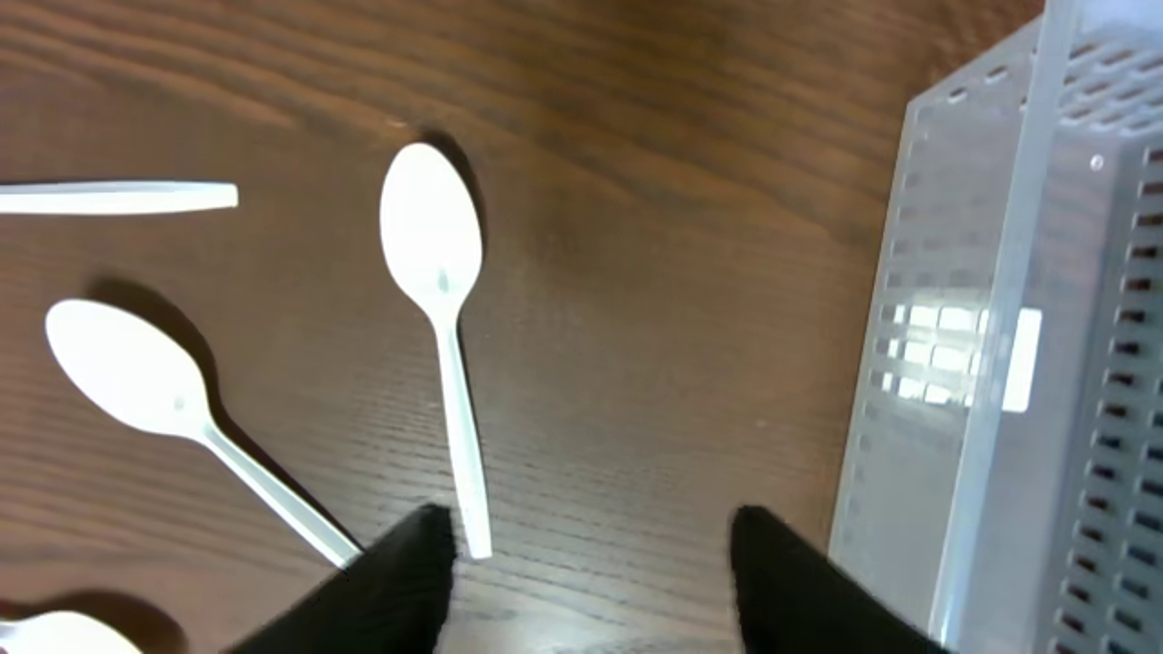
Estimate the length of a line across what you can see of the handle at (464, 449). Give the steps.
True size ≈ 10.0 cm
Edges: (444, 325), (482, 558)
Size in the image = √((482 − 444)² + (558 − 325)²) = 236 px
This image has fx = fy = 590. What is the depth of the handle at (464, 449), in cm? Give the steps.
Distance = focal length × true size ÷ size in the image = 590 × 10.0 ÷ 236 = 25.0 cm
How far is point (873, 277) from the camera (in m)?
0.25
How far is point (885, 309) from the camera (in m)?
0.24
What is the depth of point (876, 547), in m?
0.22
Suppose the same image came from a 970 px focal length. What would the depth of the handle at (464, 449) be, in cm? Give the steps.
Distance = focal length × true size ÷ size in the image = 970 × 10.0 ÷ 236 = 41.1 cm
